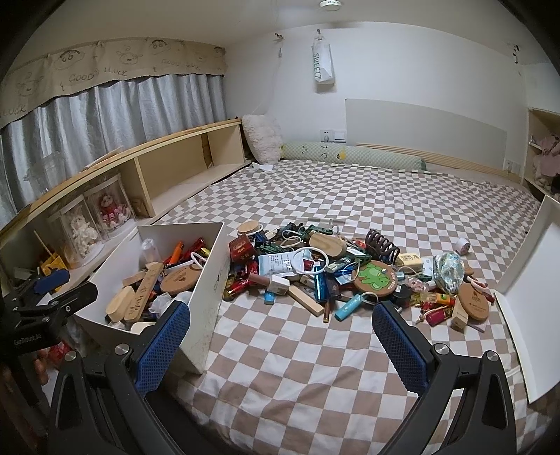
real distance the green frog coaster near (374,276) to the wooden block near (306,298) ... 142 millimeters
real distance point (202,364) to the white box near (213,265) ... 181 millimeters
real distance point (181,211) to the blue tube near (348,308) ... 709 millimeters
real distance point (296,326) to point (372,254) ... 227 millimeters
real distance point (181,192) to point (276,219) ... 525 millimeters
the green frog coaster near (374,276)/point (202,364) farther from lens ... the green frog coaster near (374,276)
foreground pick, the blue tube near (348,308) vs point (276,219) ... the blue tube near (348,308)
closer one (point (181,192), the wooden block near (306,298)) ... the wooden block near (306,298)
